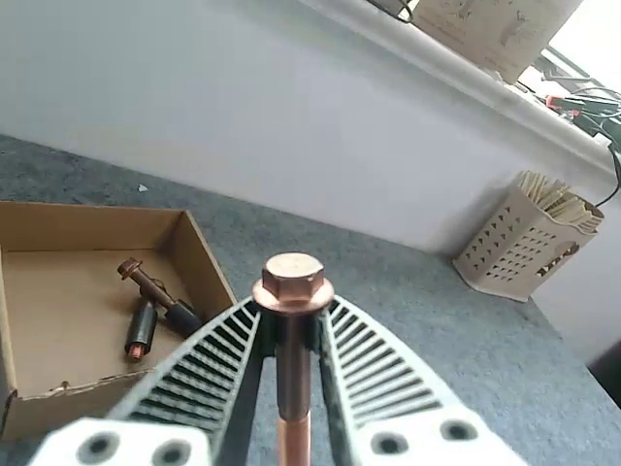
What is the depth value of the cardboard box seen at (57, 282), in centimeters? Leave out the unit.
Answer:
33.2
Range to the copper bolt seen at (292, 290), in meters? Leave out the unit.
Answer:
0.115
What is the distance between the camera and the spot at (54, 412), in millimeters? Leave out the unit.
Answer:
237
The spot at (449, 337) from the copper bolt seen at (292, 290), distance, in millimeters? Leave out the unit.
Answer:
464
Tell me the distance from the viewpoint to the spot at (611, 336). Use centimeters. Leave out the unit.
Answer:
98.7
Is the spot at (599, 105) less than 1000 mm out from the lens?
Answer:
yes
